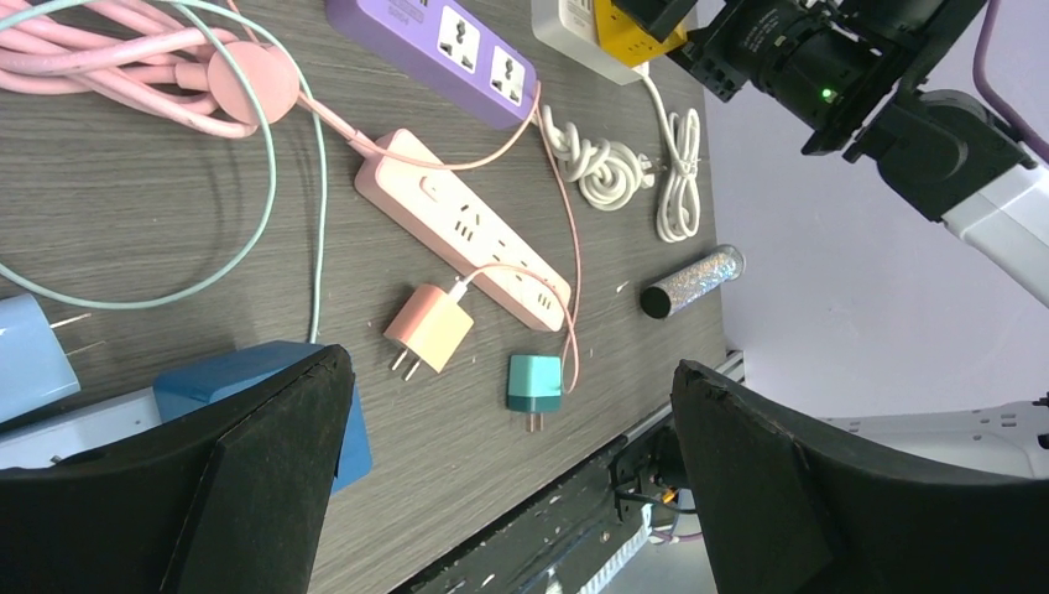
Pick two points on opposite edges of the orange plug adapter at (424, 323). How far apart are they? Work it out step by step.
True size ≈ 4.3 cm
Opposite edges: (402, 307), (456, 347)
Apparent size = √((456 − 402)² + (347 − 307)²) = 67 px
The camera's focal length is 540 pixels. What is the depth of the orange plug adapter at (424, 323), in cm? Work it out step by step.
Depth = focal length × true size / apparent size = 540 × 4.3 / 67 = 34.7 cm
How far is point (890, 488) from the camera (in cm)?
6.1
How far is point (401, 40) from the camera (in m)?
0.326
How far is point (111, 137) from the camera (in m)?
0.237
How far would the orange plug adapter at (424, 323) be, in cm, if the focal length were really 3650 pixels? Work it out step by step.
Depth = focal length × true size / apparent size = 3650 × 4.3 / 67 = 234.3 cm
